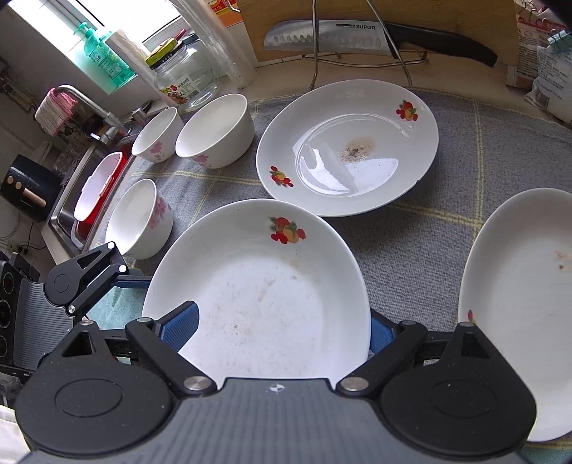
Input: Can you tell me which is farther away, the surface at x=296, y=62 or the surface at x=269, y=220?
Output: surface at x=296, y=62
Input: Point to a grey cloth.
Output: x=411, y=250
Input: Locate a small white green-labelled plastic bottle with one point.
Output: not visible
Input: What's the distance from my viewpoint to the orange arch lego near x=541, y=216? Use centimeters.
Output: no orange arch lego in view
